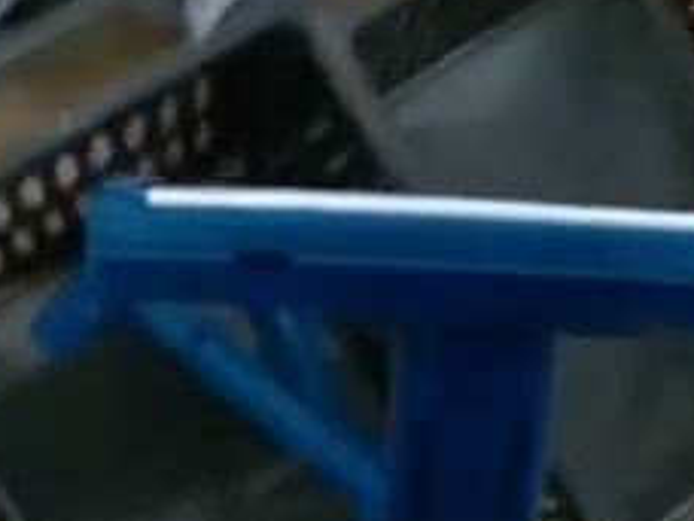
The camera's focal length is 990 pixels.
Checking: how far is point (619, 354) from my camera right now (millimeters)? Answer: 244 millimeters
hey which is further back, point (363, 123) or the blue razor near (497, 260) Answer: point (363, 123)
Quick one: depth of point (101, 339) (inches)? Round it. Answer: 8 inches
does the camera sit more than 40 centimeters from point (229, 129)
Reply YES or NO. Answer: NO
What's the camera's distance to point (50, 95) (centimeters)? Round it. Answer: 21 centimeters
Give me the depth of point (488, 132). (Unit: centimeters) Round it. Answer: 24 centimeters
